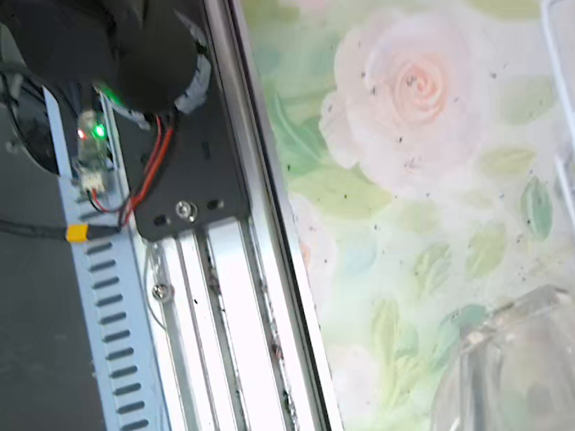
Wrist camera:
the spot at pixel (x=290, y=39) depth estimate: 13 in.
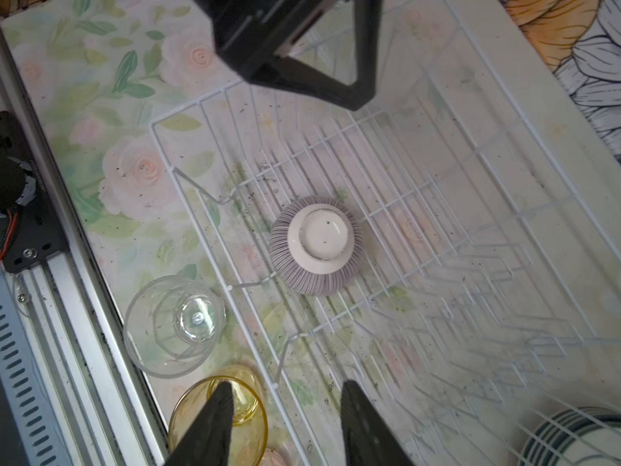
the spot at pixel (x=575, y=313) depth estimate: 15 in.
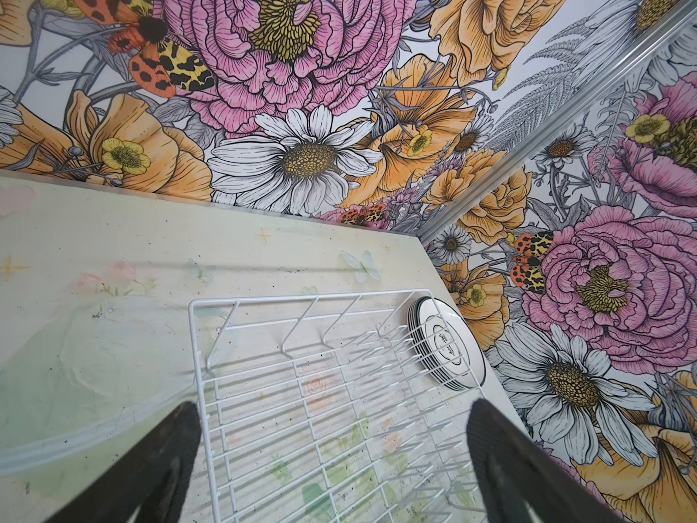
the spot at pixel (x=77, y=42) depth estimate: 11 in.
